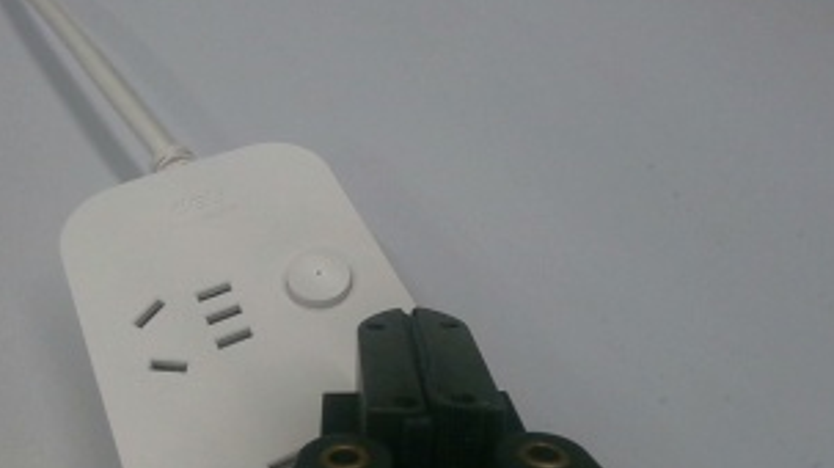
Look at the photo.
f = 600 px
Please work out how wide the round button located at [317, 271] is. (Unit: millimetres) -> About 14 millimetres
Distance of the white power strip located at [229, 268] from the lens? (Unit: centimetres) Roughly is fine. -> About 13 centimetres
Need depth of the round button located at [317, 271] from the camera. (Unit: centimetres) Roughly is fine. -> About 13 centimetres
